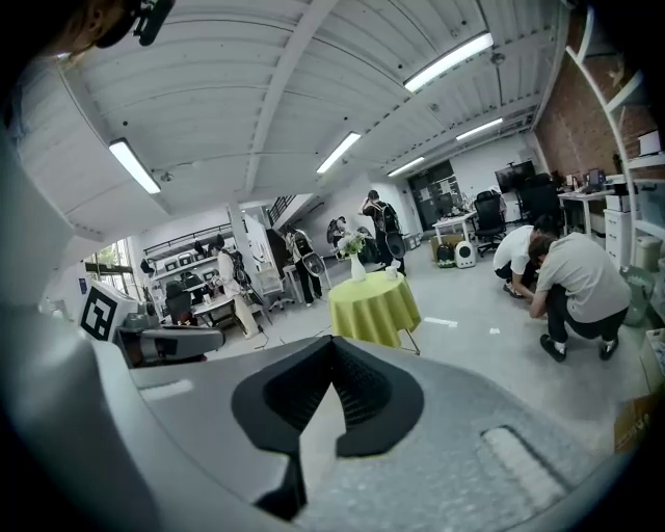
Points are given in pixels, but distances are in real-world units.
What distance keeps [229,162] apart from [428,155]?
4.94m

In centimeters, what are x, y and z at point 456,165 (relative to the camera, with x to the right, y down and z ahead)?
(381.6, -295.6, 365.1)

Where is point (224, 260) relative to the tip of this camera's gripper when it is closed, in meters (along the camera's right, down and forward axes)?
(-1.573, -0.077, 1.960)

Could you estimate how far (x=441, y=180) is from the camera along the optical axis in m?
4.11

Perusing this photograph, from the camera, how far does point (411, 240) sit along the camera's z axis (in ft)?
15.27

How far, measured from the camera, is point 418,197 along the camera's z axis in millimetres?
4769

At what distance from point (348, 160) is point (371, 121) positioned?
1036 mm

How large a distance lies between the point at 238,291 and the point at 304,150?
2.77 meters

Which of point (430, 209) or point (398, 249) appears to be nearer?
point (398, 249)

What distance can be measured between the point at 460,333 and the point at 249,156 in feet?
12.25

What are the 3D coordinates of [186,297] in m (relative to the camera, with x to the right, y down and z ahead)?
(-2.516, 0.619, 2.119)

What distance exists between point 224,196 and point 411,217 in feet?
18.52

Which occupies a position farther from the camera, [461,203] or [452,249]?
[461,203]

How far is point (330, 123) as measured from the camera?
206.7cm

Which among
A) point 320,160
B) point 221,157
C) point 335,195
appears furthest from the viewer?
point 335,195

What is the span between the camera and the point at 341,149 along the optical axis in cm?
229.2

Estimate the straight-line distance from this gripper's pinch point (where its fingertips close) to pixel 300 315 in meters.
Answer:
2.58

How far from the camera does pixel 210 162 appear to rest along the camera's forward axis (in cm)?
198.5

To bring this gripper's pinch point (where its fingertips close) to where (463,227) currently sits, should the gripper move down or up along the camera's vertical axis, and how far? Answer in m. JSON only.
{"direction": "up", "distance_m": 0.617}

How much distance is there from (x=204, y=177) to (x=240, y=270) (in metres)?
1.97

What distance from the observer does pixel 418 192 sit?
4.72 metres

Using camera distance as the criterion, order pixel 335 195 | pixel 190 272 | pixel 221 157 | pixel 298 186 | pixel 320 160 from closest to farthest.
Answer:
pixel 221 157 < pixel 190 272 < pixel 320 160 < pixel 298 186 < pixel 335 195

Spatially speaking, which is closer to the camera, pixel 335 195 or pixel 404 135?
pixel 404 135

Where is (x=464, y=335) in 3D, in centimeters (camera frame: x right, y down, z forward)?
(106.2, 58.6, 97.7)

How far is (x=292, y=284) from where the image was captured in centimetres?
311.4

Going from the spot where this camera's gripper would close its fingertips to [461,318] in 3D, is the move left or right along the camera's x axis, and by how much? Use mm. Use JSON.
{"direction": "right", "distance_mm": 1198}

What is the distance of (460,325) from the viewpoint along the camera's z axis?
1.09m
